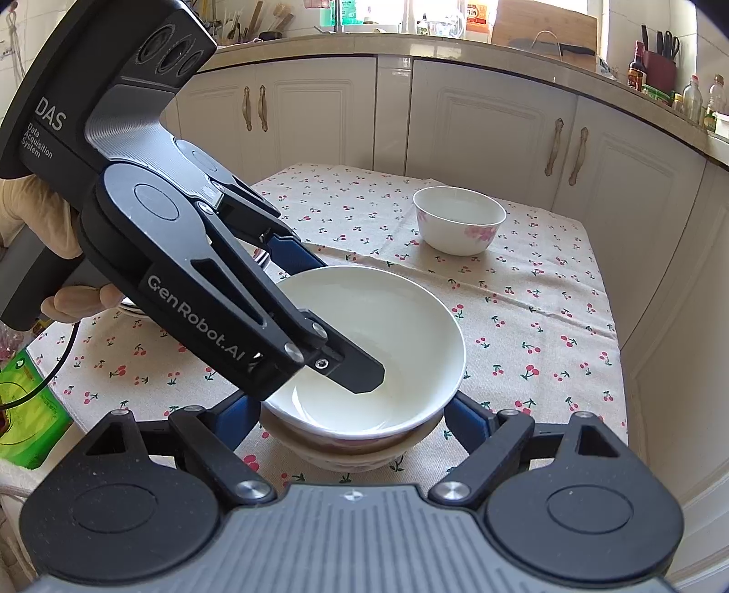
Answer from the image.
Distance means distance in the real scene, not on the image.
> Point 610,201 from point 240,412, distance?
847 millimetres
> How far does point 240,412 lie from the point of view of this shot?
109 millimetres
> Point 194,338 closer than 50 millimetres to the lens?
no
